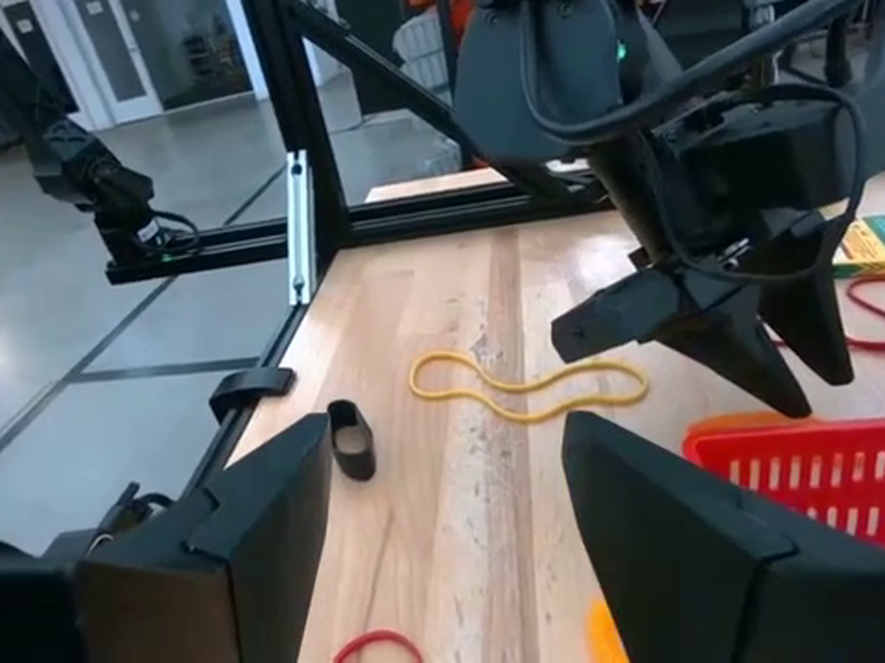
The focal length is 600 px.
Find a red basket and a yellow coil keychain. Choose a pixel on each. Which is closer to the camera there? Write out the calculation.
Red basket: at (874, 476), depth ≈ 22.4 cm
Yellow coil keychain: at (629, 369), depth ≈ 36.0 cm
Compare the depths: 22.4 < 36.0
Closer to the camera: red basket
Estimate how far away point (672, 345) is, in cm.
28.8
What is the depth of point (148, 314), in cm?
271.5
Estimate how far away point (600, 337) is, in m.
0.243
